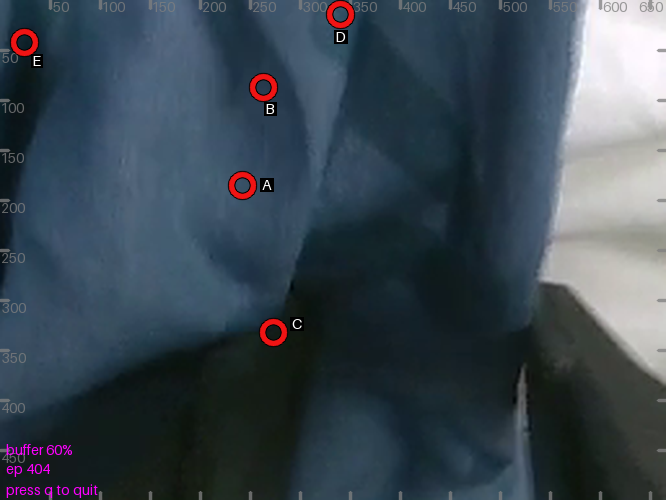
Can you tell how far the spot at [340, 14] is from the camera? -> 4.0 inches, roughly.
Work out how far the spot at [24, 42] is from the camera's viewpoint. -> 4.1 inches, roughly.
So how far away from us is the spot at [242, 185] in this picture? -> The depth is 4.2 inches.
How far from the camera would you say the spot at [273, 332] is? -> Roughly 4.8 inches.
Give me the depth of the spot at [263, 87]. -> That's 4.1 inches.
